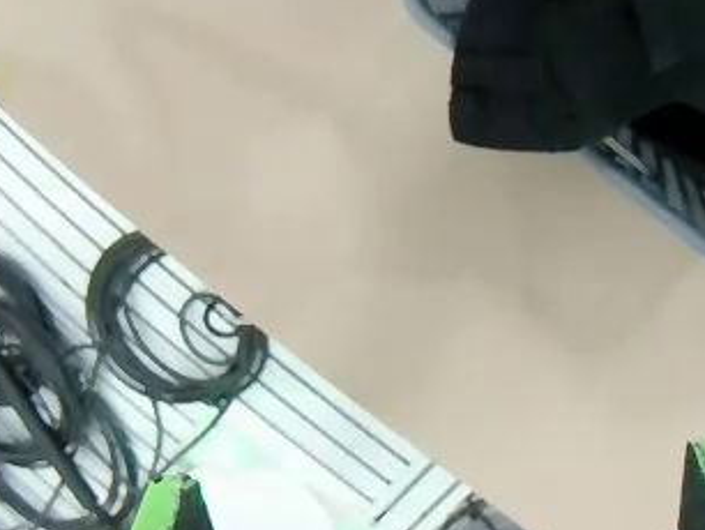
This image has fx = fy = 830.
Depth to point [438, 321], please. I need it in millimetres. -> 546 millimetres
In this picture, how far from the camera is point [613, 153] (millimetres)? -> 384 millimetres
In terms of distance from the camera, does point [243, 468] exceed point [554, 266]? -> yes
